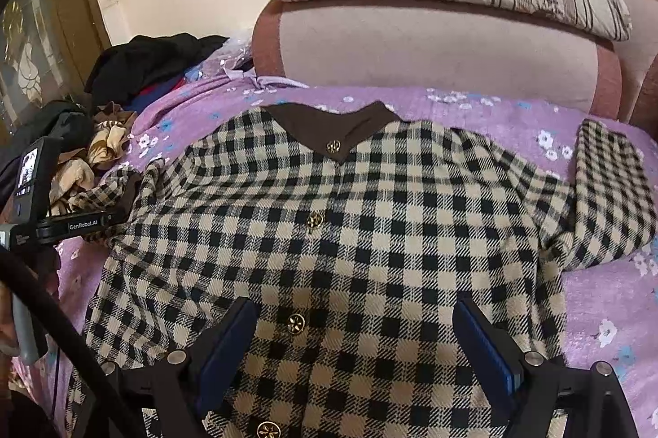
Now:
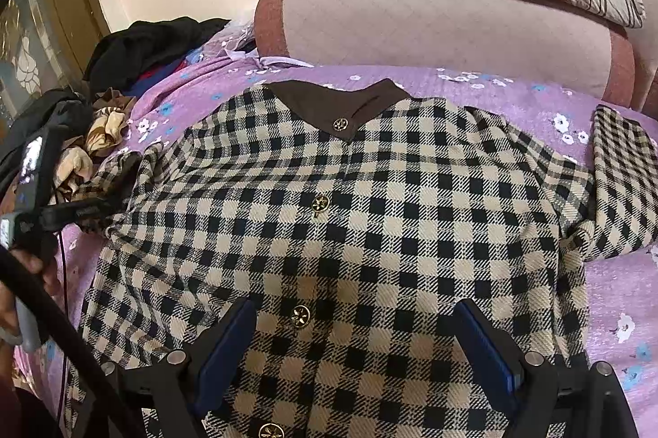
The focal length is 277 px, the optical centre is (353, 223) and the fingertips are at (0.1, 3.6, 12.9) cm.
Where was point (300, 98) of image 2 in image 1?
[296, 120]
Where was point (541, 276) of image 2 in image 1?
[519, 286]
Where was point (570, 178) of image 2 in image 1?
[550, 193]
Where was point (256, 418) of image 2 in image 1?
[255, 417]
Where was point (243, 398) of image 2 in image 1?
[243, 398]
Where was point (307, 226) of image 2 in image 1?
[302, 241]
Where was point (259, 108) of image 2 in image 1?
[257, 130]
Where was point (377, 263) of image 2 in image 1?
[366, 275]
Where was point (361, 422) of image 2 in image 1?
[352, 419]
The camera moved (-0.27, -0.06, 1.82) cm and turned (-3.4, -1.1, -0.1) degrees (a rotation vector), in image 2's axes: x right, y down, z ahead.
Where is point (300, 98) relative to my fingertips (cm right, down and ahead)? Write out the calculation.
In image 1: (296, 120)
Lens distortion: small
Without the rotation = (296, 120) rotated by (3.4, 1.1, 0.1) degrees = (300, 101)
Disparity in y = 101 - 98 = 3 px, too small to triangulate
Estimated depth ≈ 28.0 cm
Right of the camera ≈ -5.9 cm
Down from the camera ≈ -13.9 cm
From the fingertips = (right, down, depth) - fingertips = (-5.9, -13.9, 28.0) - (0.1, 3.6, 12.9) = (-6.0, -17.5, 15.1) cm
Would the fingertips close on that exact spot? no
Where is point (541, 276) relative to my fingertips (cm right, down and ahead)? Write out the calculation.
In image 1: (519, 286)
Lens distortion: too large to triangulate
Estimated depth ≈ 14.6 cm
Right of the camera ≈ 12.1 cm
Down from the camera ≈ 3.4 cm
From the fingertips = (right, down, depth) - fingertips = (12.1, 3.4, 14.6) - (0.1, 3.6, 12.9) = (12.0, -0.2, 1.7) cm
Would the fingertips close on that exact spot? no
